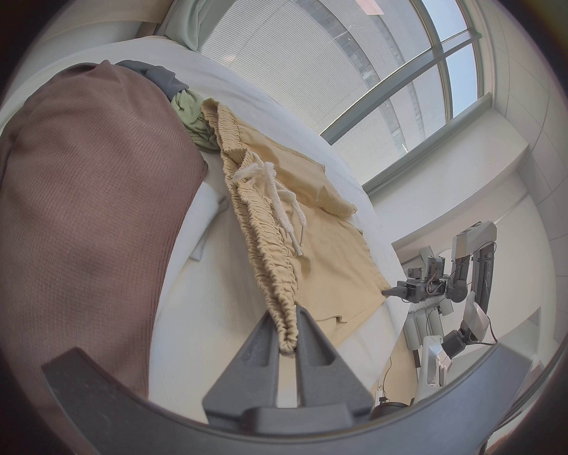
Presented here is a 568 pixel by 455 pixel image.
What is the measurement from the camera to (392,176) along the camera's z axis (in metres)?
1.718

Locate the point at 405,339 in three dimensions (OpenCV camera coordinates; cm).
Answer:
(173.8, 159.4, 151.3)

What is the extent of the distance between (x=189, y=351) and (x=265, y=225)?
116 mm

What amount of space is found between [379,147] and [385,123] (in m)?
0.320

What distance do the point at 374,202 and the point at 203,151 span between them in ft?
7.360

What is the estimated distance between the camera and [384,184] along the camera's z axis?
5.899 feet

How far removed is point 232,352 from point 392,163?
90.84 inches

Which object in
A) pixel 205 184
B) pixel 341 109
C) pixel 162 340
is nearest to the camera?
pixel 162 340

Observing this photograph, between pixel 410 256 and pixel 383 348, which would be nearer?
pixel 383 348

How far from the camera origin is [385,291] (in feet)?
1.185

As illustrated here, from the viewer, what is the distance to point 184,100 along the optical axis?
0.166m

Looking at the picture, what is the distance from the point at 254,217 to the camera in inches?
3.99

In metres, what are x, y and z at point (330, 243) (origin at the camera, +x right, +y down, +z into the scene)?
(0.088, 0.029, 0.285)

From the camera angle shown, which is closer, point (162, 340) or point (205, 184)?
point (162, 340)

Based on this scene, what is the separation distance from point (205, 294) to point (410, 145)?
7.964 ft

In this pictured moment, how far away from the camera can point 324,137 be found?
4.496ft

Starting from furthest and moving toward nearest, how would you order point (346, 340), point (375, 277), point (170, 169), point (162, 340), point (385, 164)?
point (385, 164) > point (375, 277) > point (346, 340) > point (170, 169) > point (162, 340)

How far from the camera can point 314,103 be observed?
1.103 m

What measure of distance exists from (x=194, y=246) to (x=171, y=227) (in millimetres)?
29

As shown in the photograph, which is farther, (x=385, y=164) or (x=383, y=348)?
(x=385, y=164)

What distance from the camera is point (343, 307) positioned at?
218mm

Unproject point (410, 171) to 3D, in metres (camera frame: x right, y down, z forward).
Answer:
(1.677, -0.740, 1.597)

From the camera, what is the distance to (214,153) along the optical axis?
21.6 centimetres
